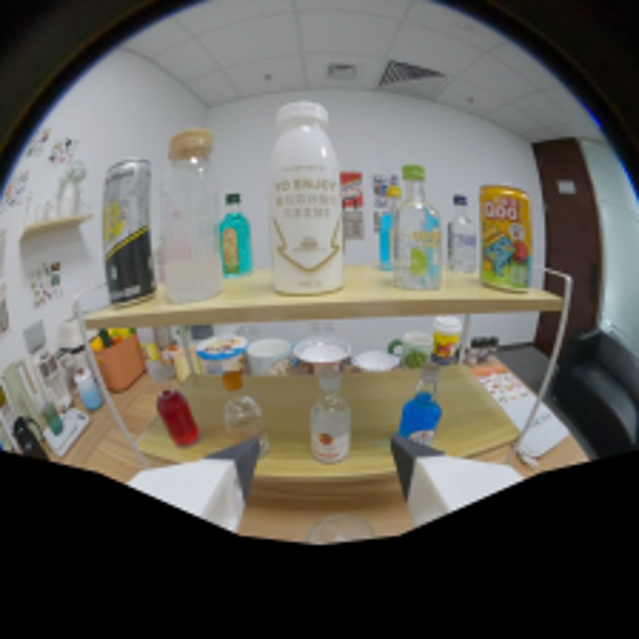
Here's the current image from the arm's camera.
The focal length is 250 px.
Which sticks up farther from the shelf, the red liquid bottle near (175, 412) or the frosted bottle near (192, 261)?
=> frosted bottle
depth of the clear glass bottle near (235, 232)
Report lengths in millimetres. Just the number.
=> 256
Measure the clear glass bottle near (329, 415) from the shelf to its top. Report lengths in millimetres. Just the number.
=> 98
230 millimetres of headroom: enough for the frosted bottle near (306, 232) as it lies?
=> No.
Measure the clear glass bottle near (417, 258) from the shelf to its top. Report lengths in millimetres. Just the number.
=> 261
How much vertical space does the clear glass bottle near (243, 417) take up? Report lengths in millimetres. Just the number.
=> 97
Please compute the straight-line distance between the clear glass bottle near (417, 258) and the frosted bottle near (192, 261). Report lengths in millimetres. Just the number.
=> 161
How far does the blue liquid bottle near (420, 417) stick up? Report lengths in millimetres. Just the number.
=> 99
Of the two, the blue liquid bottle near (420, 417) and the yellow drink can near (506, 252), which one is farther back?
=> blue liquid bottle
